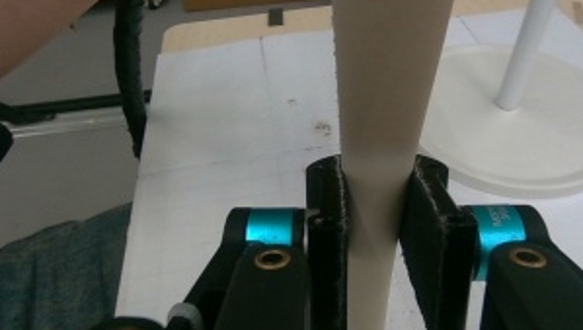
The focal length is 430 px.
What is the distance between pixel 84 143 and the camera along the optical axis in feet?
4.552

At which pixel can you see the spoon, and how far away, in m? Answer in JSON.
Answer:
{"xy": [390, 67], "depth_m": 0.067}

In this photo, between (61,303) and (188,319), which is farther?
(61,303)

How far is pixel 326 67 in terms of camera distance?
47.5 cm

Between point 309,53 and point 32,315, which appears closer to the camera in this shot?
point 32,315

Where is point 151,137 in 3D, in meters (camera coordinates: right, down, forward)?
(-0.132, -0.026, 0.417)

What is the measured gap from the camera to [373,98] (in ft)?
0.238

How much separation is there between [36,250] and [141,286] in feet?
0.625

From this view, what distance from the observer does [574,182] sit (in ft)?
1.048

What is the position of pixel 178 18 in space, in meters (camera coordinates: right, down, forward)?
(-0.493, -0.645, 1.933)

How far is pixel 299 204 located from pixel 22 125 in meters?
1.437

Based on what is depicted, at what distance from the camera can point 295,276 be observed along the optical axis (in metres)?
0.062

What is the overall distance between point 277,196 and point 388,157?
10.75 inches

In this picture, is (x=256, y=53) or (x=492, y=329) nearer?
(x=492, y=329)

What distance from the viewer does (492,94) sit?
0.402 meters

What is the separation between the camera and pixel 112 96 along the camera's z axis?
1.532 metres

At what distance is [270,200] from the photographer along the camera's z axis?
0.351 m

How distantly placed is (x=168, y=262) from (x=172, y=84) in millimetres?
224
